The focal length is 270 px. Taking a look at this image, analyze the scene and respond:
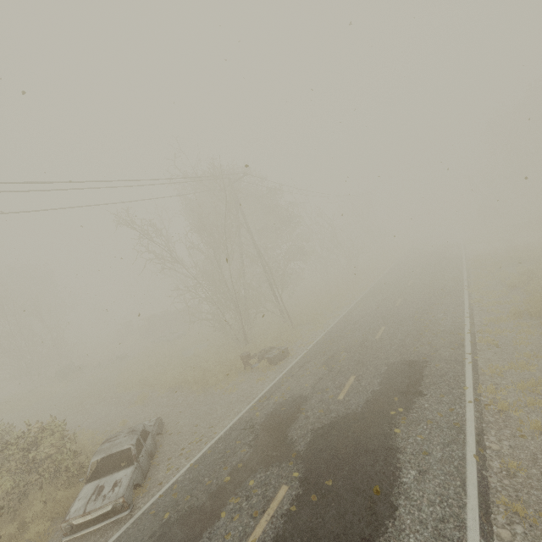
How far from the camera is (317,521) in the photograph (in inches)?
214

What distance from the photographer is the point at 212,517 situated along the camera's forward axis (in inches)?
245

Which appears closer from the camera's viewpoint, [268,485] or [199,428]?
[268,485]

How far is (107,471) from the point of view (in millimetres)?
9000

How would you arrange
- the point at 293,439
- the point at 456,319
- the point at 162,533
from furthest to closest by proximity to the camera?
1. the point at 456,319
2. the point at 293,439
3. the point at 162,533

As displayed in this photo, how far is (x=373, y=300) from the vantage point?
2012cm

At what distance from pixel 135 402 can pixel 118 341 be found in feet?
86.5

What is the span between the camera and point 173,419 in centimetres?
1212

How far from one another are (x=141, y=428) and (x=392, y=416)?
8.42 m

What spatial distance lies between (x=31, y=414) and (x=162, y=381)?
10720 mm

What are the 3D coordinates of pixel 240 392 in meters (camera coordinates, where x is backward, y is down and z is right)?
(-12.54, 5.62, -1.39)

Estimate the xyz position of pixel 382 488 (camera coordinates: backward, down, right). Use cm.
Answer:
(-574, 460, 236)

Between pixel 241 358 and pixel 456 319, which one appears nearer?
pixel 456 319

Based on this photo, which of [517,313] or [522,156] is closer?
[517,313]

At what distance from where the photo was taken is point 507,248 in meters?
22.9

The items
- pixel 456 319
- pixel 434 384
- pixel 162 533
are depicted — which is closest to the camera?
pixel 162 533

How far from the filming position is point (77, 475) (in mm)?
9117

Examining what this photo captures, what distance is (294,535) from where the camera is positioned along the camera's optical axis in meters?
5.29

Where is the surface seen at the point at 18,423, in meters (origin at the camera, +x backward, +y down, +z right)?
(-18.20, 10.27, -16.98)

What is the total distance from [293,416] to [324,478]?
2770 millimetres

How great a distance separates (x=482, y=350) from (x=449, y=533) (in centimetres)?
732

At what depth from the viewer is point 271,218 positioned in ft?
89.6
